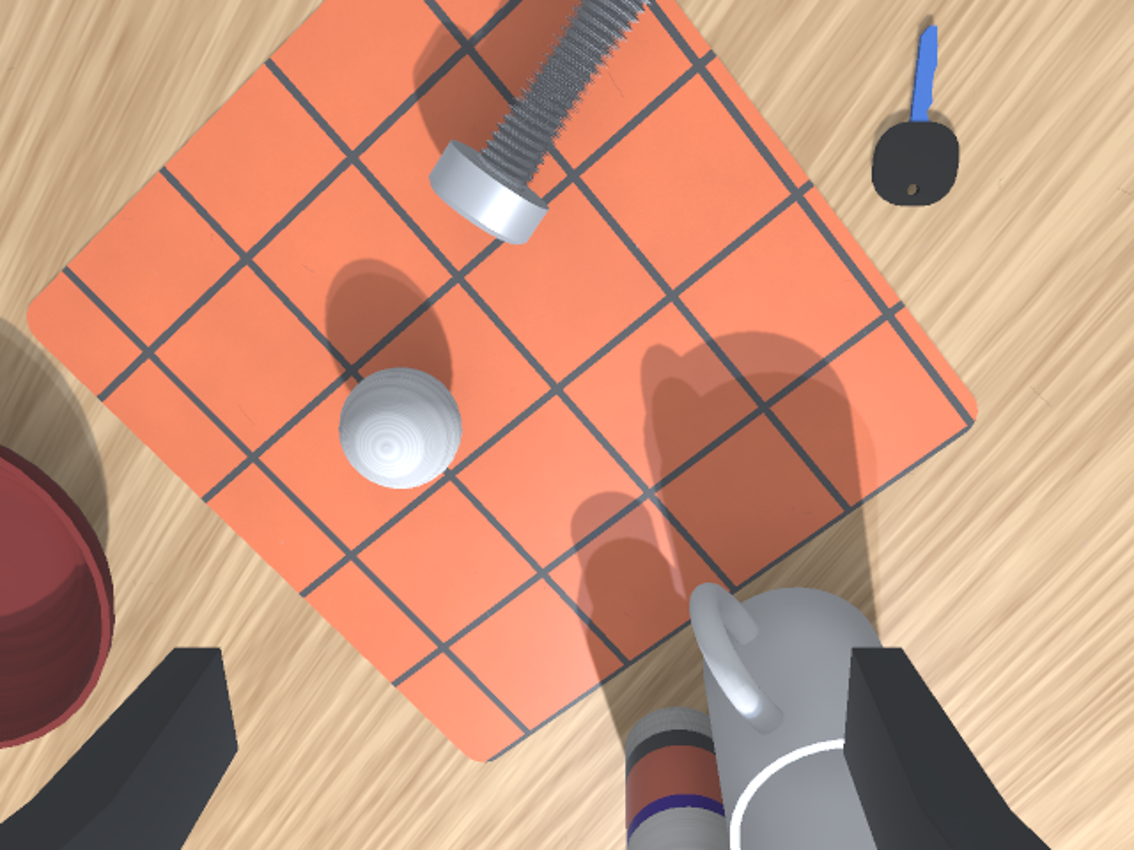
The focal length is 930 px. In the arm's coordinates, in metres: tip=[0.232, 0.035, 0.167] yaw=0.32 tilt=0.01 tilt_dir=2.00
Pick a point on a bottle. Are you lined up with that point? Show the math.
Bottle: at (674, 783)
Spot straight below the gripper: (588, 296)
Error right in the picture ≈ 0.029 m
Error up in the picture ≈ -0.173 m
Picture right, in the arm's axes = (cos(yaw), sin(yaw)) = (cos(0.32), sin(0.32)) = (0.949, 0.315)
Picture up, in the arm's axes = (-sin(yaw), cos(yaw)) = (-0.315, 0.949)
Move = error right × picture right + error up × picture up = 0.029 × (0.949, 0.315) + (-0.173) × (-0.315, 0.949) = (0.082, -0.155) m
Goal = tip + move = (0.232, 0.035) + (0.082, -0.155) = (0.314, -0.120) m
Distance to move = √(0.082² + (-0.155)²) = 0.175 m
Lined up (within 0.02 m)? 0.175 ≥ 0.02, so no
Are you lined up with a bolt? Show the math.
Bolt: at (527, 131)
Spot straight below the gripper: (588, 296)
Error right in the picture ≈ -0.018 m
Error up in the picture ≈ 0.058 m
Picture right, in the arm's axes = (cos(yaw), sin(yaw)) = (cos(0.32), sin(0.32)) = (0.949, 0.315)
Picture up, in the arm's axes = (-sin(yaw), cos(yaw)) = (-0.315, 0.949)
Move = error right × picture right + error up × picture up = -0.018 × (0.949, 0.315) + 0.058 × (-0.315, 0.949) = (-0.035, 0.049) m
Goal = tip + move = (0.232, 0.035) + (-0.035, 0.049) = (0.197, 0.084) m
Distance to move = √((-0.035)² + 0.049²) = 0.060 m
Lined up (within 0.02 m)? 0.060 ≥ 0.02, so no
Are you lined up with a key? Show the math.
Key: at (916, 144)
Spot straight below the gripper: (588, 296)
Error right in the picture ≈ 0.109 m
Error up in the picture ≈ 0.049 m
Picture right, in the arm's axes = (cos(yaw), sin(yaw)) = (cos(0.32), sin(0.32)) = (0.949, 0.315)
Picture up, in the arm's axes = (-sin(yaw), cos(yaw)) = (-0.315, 0.949)
Move = error right × picture right + error up × picture up = 0.109 × (0.949, 0.315) + 0.049 × (-0.315, 0.949) = (0.088, 0.081) m
Goal = tip + move = (0.232, 0.035) + (0.088, 0.081) = (0.320, 0.116) m
Distance to move = √(0.088² + 0.081²) = 0.120 m
Lined up (within 0.02 m)? 0.120 ≥ 0.02, so no
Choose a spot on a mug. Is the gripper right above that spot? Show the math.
Mug: at (794, 721)
Spot straight below the gripper: (588, 296)
Error right in the picture ≈ 0.063 m
Error up in the picture ≈ -0.120 m
Picture right, in the arm's axes = (cos(yaw), sin(yaw)) = (cos(0.32), sin(0.32)) = (0.949, 0.315)
Picture up, in the arm's axes = (-sin(yaw), cos(yaw)) = (-0.315, 0.949)
Move = error right × picture right + error up × picture up = 0.063 × (0.949, 0.315) + (-0.120) × (-0.315, 0.949) = (0.098, -0.094) m
Goal = tip + move = (0.232, 0.035) + (0.098, -0.094) = (0.330, -0.059) m
Distance to move = √(0.098² + (-0.094)²) = 0.136 m
Lined up (within 0.02 m)? 0.136 ≥ 0.02, so no
